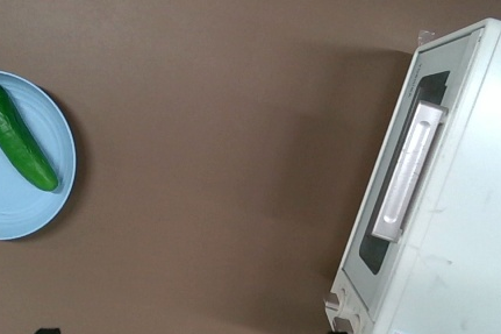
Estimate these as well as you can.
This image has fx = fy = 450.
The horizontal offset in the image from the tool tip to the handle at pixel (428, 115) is 0.189 m to the right.
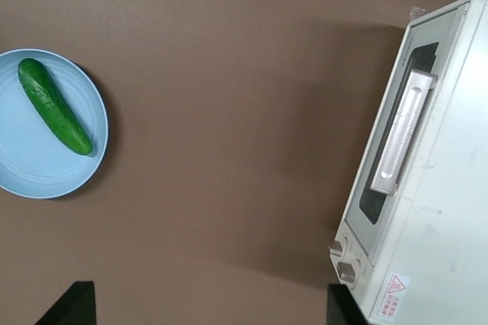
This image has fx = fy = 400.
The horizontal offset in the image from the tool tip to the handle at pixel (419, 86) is 0.189 m to the right.
